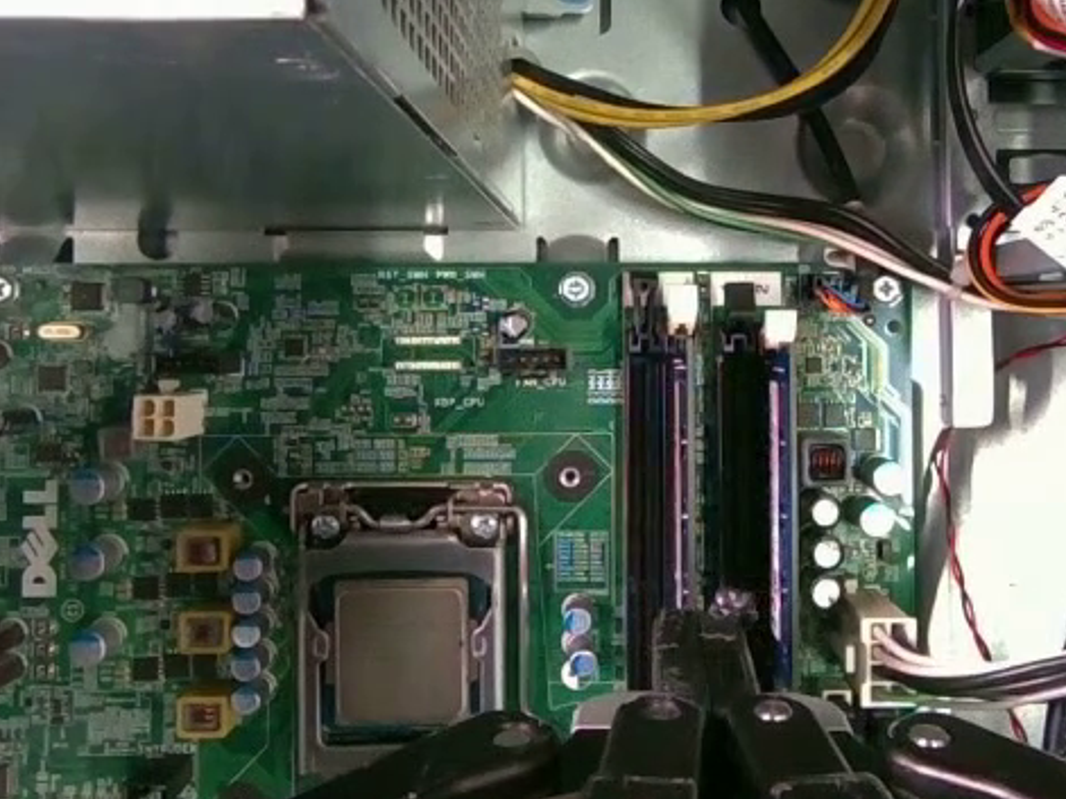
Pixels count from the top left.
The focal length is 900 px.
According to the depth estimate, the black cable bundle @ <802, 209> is 21 cm from the camera.
